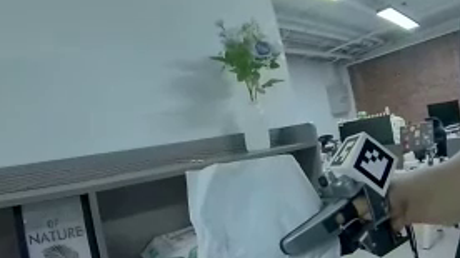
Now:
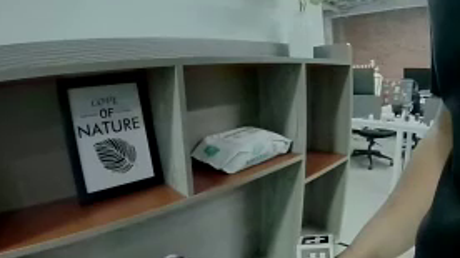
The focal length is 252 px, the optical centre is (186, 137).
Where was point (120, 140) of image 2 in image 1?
[65, 247]
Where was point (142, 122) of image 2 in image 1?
[84, 231]
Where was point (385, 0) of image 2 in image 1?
[396, 40]
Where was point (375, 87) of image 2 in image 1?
[394, 135]
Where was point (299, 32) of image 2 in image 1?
[253, 121]
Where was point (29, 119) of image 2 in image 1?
out of view
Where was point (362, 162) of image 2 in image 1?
hidden
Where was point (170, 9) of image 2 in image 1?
[111, 125]
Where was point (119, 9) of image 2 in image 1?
[62, 133]
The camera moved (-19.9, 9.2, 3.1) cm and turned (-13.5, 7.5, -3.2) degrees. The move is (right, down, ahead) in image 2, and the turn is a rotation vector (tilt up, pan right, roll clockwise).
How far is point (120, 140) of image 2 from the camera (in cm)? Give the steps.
Match in image 1: (65, 247)
Lens distortion: too large to triangulate
Depth ≈ 42.5 cm
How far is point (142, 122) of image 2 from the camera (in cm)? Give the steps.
Match in image 1: (84, 231)
Lens distortion: too large to triangulate
Depth ≈ 44.7 cm
